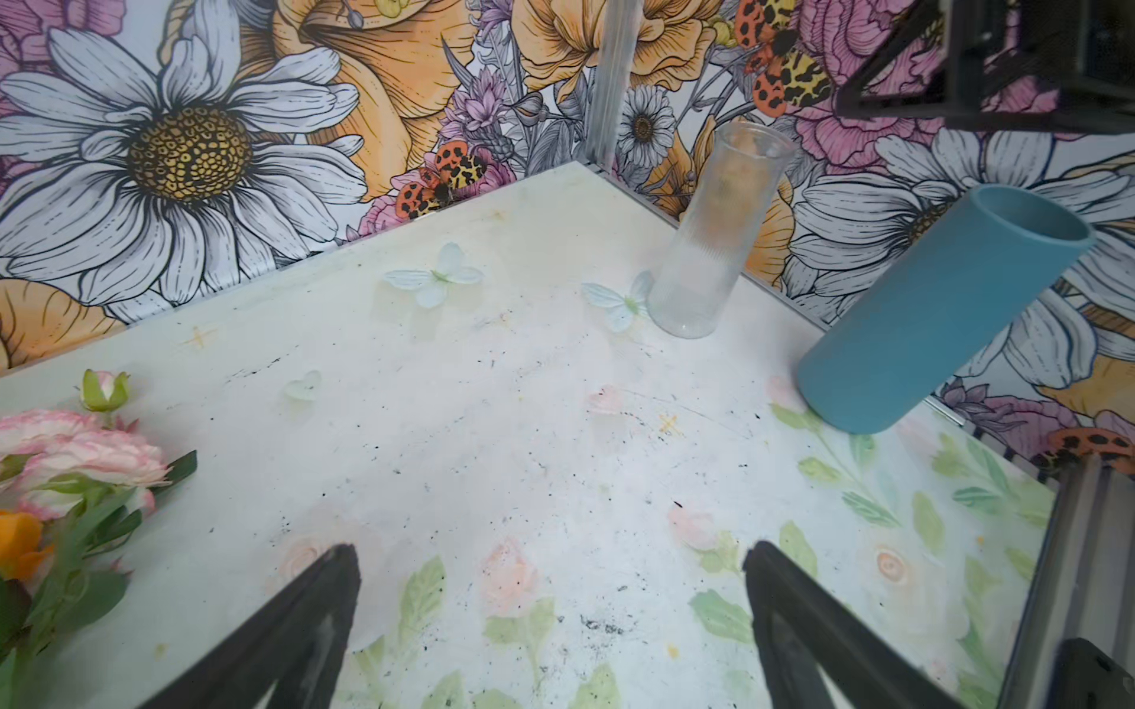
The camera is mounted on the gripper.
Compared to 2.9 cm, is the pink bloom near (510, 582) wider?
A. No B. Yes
B.

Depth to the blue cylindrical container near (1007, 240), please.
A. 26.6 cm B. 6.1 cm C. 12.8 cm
A.

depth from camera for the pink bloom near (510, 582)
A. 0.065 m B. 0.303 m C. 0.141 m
B.

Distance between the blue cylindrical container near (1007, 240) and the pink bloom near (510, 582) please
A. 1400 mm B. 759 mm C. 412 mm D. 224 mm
C.

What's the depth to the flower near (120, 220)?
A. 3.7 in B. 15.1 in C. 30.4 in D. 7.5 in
B.

